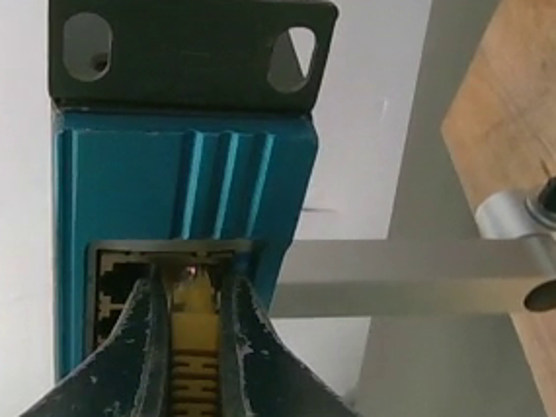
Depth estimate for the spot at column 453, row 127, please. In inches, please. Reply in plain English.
The distance from the camera to the spot at column 453, row 127 is 25.8 inches.
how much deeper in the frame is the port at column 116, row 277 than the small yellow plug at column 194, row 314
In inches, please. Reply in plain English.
Along the viewing axis, the port at column 116, row 277 lies beyond the small yellow plug at column 194, row 314 by 0.8 inches.
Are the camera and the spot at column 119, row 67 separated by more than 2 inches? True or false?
True.
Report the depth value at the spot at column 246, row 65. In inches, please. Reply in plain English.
The distance from the camera to the spot at column 246, row 65 comes out to 4.6 inches.
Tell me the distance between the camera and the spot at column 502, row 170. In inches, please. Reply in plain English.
The distance from the camera to the spot at column 502, row 170 is 22.5 inches.
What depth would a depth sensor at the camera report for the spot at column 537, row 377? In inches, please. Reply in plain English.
Measured from the camera, the spot at column 537, row 377 is 20.2 inches away.
